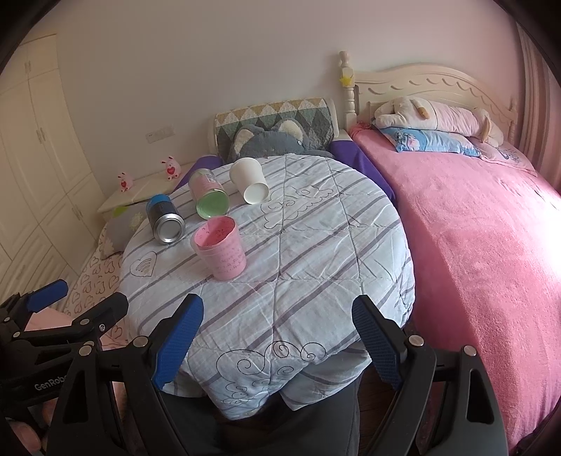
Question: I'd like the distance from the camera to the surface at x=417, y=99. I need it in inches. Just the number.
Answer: 32.8

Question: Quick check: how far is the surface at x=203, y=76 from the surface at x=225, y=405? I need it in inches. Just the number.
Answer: 59.9

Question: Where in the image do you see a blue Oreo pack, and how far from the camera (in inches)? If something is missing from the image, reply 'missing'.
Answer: missing

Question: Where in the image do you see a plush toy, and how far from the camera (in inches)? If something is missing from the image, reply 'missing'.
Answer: x=435, y=118, 32.4 inches

